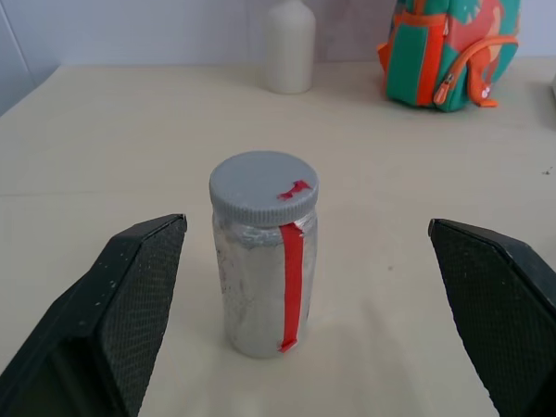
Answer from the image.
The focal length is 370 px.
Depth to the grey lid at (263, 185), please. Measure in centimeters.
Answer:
14.8 cm, roughly.
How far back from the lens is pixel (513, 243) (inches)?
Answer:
Looks like 2.9 in.
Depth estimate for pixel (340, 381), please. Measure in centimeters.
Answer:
The depth is 18.9 cm.
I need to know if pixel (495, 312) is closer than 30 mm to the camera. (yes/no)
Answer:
no
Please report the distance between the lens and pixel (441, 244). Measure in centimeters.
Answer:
Depth: 9.6 cm.
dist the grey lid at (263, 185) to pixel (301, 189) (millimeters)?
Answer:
15 mm
